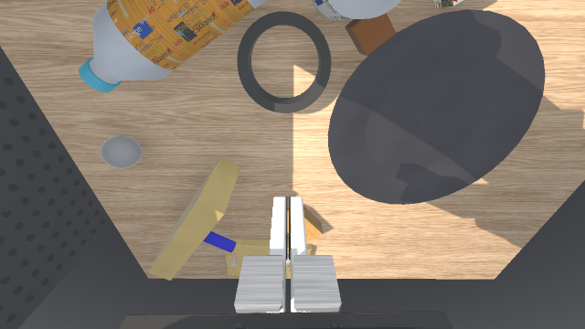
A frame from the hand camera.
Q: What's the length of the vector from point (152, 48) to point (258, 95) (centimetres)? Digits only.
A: 10
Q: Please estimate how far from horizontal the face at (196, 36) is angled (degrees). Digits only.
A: 53
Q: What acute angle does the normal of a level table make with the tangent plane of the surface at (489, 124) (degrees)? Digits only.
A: 72
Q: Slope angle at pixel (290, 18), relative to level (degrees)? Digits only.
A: 0
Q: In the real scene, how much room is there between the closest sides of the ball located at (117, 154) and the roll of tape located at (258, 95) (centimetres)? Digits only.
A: 17
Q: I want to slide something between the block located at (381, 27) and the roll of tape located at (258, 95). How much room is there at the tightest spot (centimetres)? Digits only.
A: 2
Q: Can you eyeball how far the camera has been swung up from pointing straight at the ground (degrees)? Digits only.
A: 33
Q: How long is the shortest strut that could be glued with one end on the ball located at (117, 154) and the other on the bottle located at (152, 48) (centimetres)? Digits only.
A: 6
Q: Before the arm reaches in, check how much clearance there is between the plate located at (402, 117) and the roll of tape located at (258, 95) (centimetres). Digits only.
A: 2
